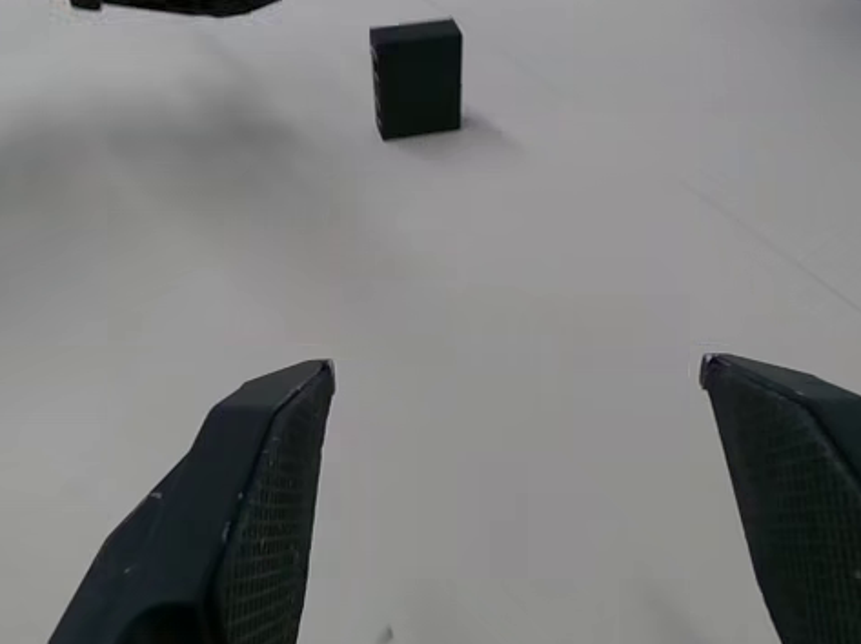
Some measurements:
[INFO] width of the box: 44 mm
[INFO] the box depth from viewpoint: 357 mm
